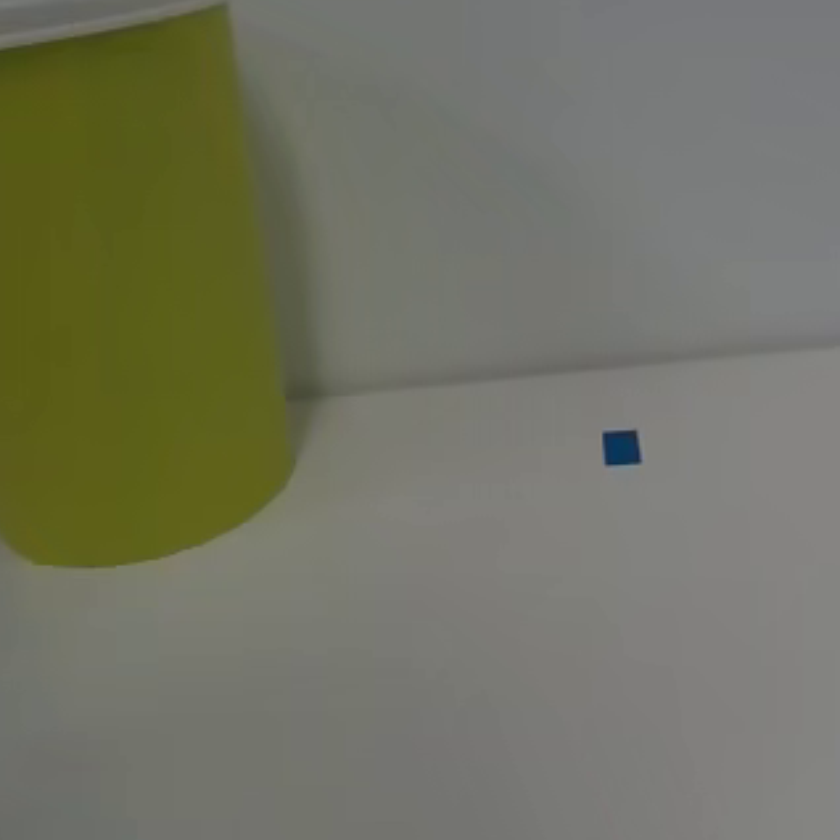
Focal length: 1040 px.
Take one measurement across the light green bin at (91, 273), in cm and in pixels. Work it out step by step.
Physical span ≈ 29.6 cm
Edge pixels: (43, 7), (120, 564)
Apparent span = √((120 − 43)² + (564 − 7)²) = 562 px
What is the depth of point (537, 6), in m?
0.530
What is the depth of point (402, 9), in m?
0.535
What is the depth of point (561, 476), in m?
0.544
